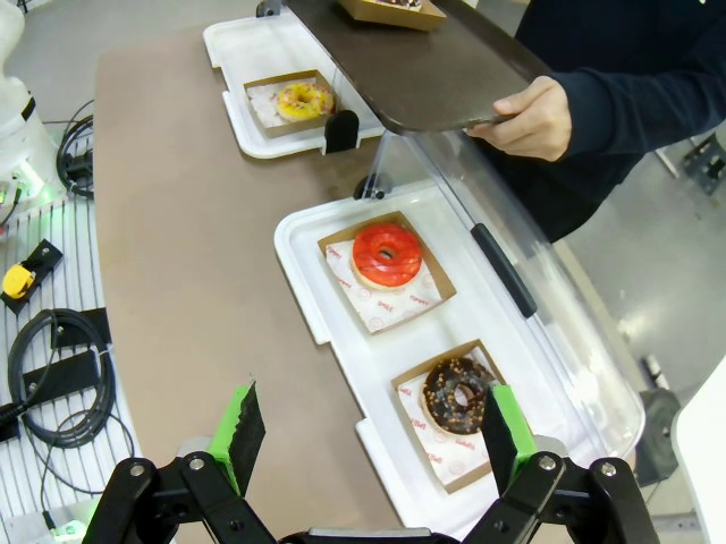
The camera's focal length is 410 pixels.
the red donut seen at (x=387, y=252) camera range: 0.523 m
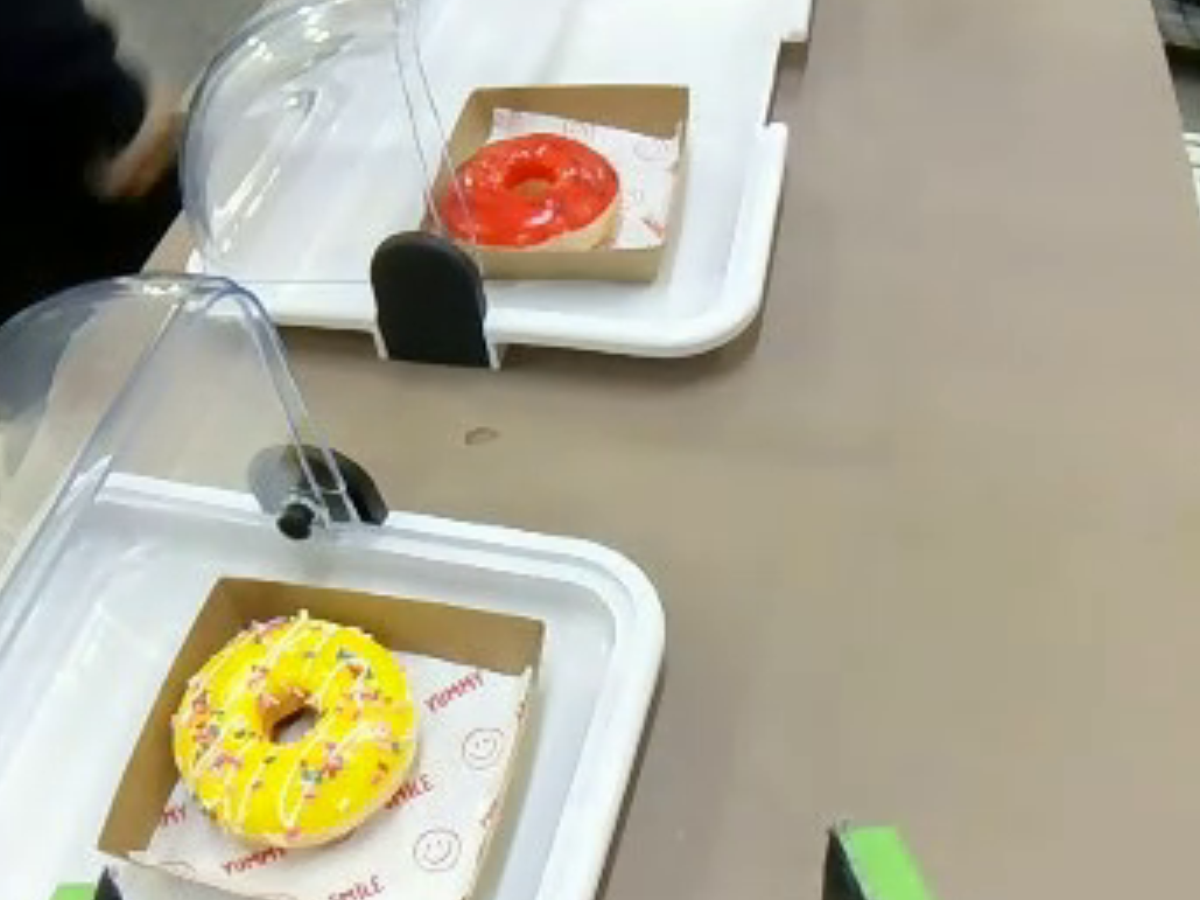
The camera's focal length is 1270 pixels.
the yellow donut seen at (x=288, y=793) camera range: 0.450 m
